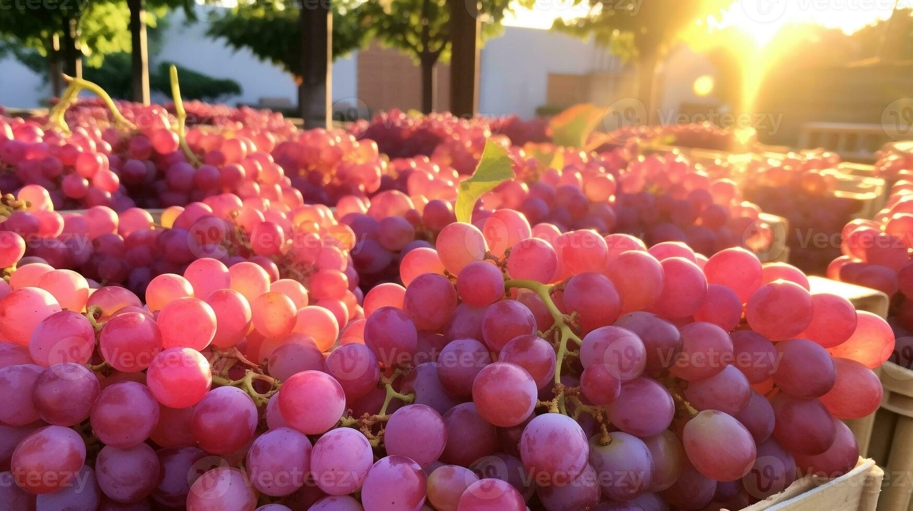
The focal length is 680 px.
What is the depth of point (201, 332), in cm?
21.4
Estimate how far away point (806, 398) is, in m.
0.236
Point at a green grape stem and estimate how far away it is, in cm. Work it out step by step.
Pixel: (559, 323)
Edge pixels: (536, 281), (567, 413)
Apparent size = √((567 - 536)² + (413 - 281)²) = 136 px
Real size ≈ 4.5 cm
Distance = focal length × real size / apparent size = 680 × 4.5 / 136 = 22.5 cm
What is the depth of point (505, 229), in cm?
27.7
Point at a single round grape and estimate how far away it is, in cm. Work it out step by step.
Pixel: (553, 450)
Edge pixels: (546, 413), (561, 485)
Apparent size = √((561 - 546)² + (485 - 413)²) = 74 px
Real size ≈ 2.1 cm
Distance = focal length × real size / apparent size = 680 × 2.1 / 74 = 19.3 cm
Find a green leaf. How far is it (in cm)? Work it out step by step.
Pixel: (483, 179)
Edge pixels: (457, 219), (505, 149)
Apparent size = √((505 - 457)² + (219 - 149)²) = 85 px
Real size ≈ 3.7 cm
Distance = focal length × real size / apparent size = 680 × 3.7 / 85 = 29.6 cm
